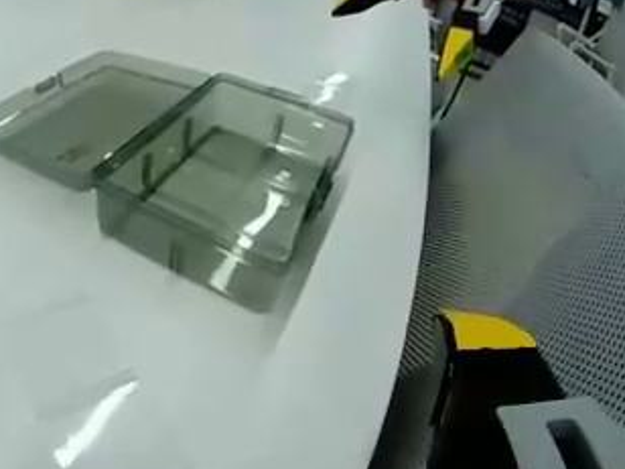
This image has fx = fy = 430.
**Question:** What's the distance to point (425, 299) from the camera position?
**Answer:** That's 29 cm.

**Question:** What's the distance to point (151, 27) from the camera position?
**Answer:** That's 45 cm.

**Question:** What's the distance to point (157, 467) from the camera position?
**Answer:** That's 16 cm.

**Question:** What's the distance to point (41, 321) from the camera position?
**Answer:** That's 18 cm.

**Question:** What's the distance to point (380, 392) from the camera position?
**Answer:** That's 22 cm.

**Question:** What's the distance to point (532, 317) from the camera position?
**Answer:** That's 22 cm.

